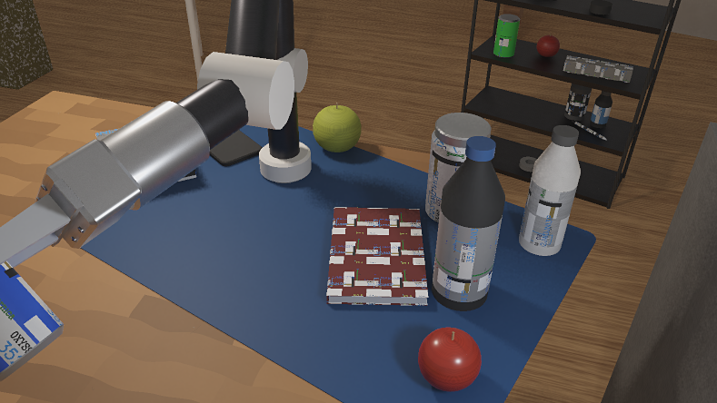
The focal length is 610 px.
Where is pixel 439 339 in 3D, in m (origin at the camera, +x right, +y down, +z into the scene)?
(0.081, 0.138, 0.612)

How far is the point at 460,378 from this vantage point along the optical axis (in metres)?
0.599

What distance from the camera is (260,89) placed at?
51.2 centimetres

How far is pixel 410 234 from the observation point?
81.6cm

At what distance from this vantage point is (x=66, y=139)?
1.037m

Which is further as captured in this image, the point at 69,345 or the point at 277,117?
the point at 69,345

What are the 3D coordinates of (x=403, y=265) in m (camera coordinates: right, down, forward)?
(0.057, 0.080, 0.767)

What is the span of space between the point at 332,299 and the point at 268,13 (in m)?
0.335

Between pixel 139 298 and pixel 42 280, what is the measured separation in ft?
0.425

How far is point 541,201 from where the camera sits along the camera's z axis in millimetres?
761

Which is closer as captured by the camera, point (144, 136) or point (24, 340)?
point (24, 340)

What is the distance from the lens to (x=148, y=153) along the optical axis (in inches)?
17.96

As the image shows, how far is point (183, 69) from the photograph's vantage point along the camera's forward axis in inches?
109.89

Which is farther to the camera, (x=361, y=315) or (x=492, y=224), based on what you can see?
(x=361, y=315)

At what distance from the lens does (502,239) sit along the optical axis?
832 millimetres

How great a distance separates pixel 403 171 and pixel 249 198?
0.796 feet

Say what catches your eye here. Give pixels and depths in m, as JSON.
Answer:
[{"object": "bottle", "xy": [551, 194], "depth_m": 0.749}, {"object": "book", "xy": [376, 258], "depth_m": 0.777}]

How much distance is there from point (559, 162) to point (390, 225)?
9.28 inches
